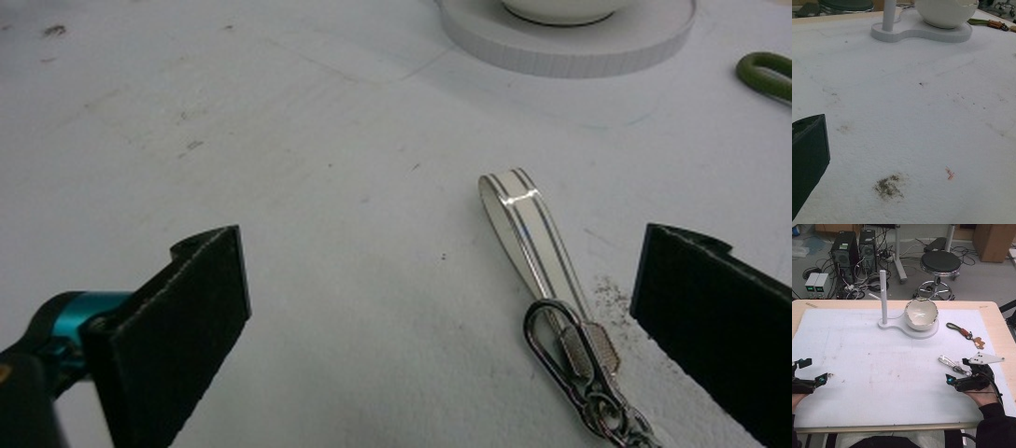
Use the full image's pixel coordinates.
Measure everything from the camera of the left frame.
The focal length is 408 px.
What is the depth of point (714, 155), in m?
0.19
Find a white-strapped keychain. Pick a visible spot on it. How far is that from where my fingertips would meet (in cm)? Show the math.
Where the fingertips would meet: at (428, 246), depth ≈ 11.2 cm
White-strapped keychain: at (546, 280), depth ≈ 15.0 cm
Forward = object depth − fingertip depth = 15.0 − 11.2 = 3.8 cm
Right of the fingertips ≈ 4.7 cm
Down from the fingertips ≈ 1.5 cm
Straight-line distance = √(forward² + right² + down²) = √(3.8² + 4.7² + 1.5²) = 6.2 cm
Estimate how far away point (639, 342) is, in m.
0.14
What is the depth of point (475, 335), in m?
0.15
